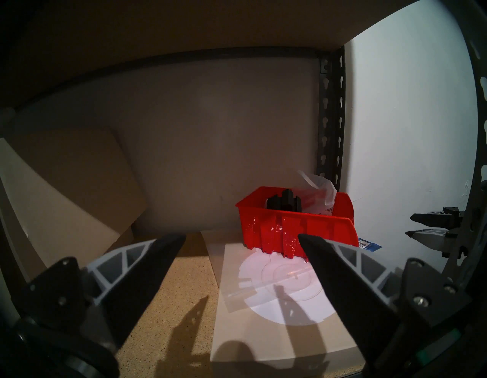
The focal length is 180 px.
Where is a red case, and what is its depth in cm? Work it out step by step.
Location: (267, 230)
Endpoints: (240, 220), (354, 229)
Apparent size = √((354 − 240)² + (229 − 220)²) = 114 px
True size ≈ 14.5 cm
Distance from the camera = focal length × true size ÷ apparent size = 180 × 14.5 ÷ 114 = 22.9 cm
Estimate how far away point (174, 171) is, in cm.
39.2
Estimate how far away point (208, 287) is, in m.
0.267
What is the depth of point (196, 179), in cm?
39.9
